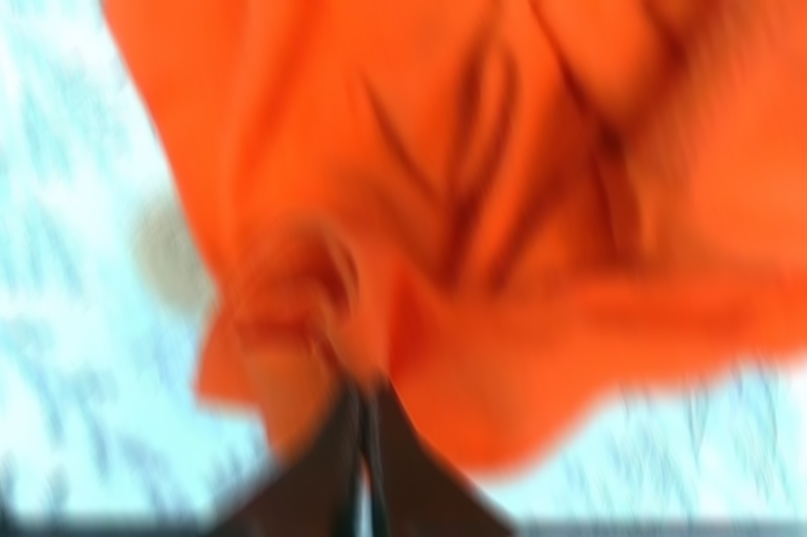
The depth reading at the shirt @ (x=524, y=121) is 17.0 cm.
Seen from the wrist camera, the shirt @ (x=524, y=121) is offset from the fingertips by 3.6 cm right.
